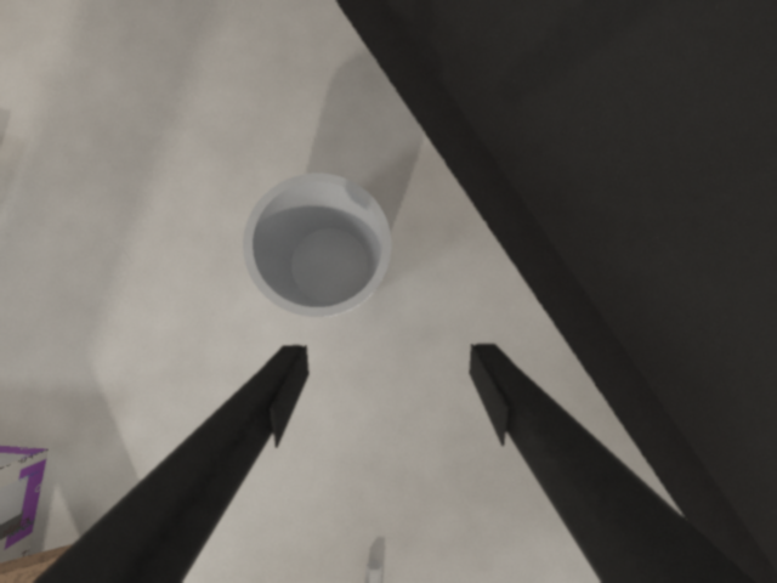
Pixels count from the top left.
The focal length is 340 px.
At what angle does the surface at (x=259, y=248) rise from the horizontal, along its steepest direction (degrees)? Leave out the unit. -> 88
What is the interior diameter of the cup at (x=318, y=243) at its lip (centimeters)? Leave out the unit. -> 5.5
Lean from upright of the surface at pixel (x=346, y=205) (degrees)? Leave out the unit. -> 4
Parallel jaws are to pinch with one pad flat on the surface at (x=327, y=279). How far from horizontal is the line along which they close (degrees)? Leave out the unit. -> 90
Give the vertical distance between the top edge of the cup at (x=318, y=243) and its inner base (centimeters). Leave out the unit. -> 5.3
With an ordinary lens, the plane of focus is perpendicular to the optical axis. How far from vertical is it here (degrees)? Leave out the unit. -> 83
